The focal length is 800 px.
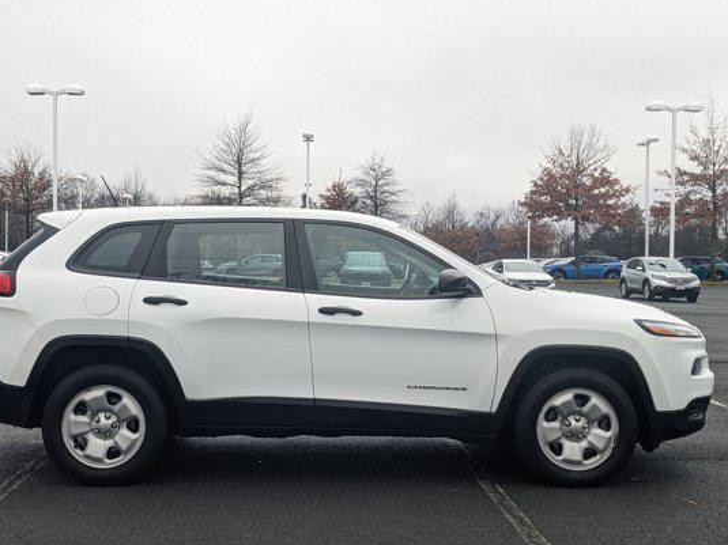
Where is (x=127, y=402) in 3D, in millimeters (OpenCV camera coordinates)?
(-1461, 806, 4904)

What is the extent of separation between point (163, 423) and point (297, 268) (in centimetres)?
126

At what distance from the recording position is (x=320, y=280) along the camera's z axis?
5025 mm

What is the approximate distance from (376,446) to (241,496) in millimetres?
1611

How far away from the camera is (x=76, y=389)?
4871mm

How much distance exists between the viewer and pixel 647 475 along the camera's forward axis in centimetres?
547

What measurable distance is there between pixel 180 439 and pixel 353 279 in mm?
2336

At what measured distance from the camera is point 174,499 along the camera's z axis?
15.6ft

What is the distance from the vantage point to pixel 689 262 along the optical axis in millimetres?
49214

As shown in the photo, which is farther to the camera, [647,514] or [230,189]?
[230,189]

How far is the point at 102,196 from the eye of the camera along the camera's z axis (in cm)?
6974

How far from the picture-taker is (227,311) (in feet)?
16.0

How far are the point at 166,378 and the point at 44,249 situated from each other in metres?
1.18

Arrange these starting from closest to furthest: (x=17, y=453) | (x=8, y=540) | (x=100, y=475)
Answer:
(x=8, y=540)
(x=100, y=475)
(x=17, y=453)

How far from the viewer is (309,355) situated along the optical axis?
193 inches

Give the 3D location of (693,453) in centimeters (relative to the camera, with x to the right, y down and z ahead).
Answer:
(247, 136, 610)

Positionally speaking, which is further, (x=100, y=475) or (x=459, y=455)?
(x=459, y=455)

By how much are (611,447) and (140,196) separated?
6517 centimetres

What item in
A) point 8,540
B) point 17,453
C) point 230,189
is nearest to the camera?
point 8,540

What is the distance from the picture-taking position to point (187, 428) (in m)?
4.96

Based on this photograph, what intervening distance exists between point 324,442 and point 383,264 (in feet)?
6.30

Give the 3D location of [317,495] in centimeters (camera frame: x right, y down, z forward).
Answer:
(-28, 136, 489)

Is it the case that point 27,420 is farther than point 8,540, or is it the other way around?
point 27,420
